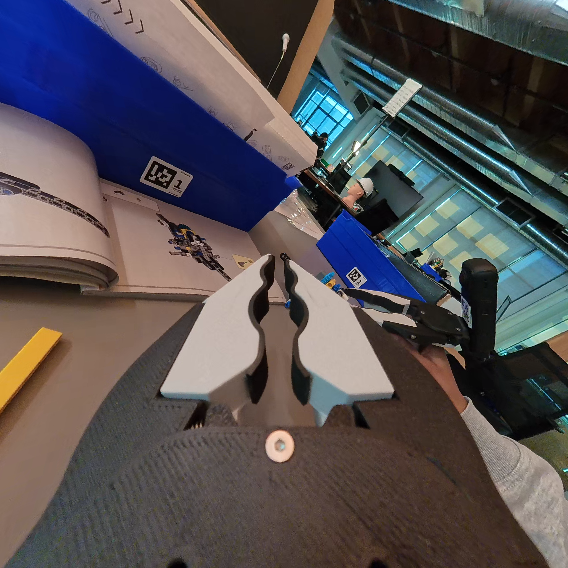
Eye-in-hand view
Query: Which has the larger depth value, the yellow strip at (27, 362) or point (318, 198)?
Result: Point (318, 198).
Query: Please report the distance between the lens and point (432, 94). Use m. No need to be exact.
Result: About 4.32 m.
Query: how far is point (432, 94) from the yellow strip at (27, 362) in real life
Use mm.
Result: About 6136 mm.
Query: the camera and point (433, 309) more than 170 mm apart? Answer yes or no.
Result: Yes.
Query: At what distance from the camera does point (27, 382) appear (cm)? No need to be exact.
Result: About 10 cm.
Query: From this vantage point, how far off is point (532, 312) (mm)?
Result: About 4992 mm.
